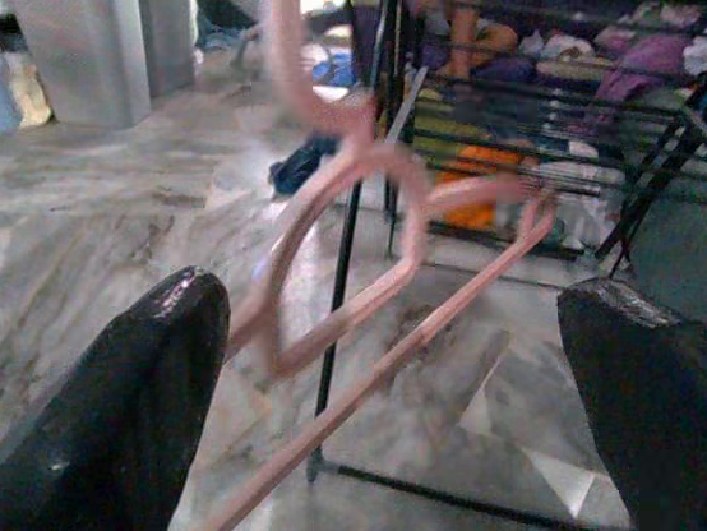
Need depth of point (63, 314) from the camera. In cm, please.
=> Depth: 107.4 centimeters.
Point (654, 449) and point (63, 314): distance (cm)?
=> I get 119.4 centimeters.
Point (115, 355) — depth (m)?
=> Point (115, 355) sits about 0.067 meters away.
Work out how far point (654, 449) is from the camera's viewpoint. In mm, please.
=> Its depth is about 73 millimeters.
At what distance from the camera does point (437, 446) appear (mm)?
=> I'd estimate 915 millimeters.
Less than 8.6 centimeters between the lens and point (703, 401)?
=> Yes
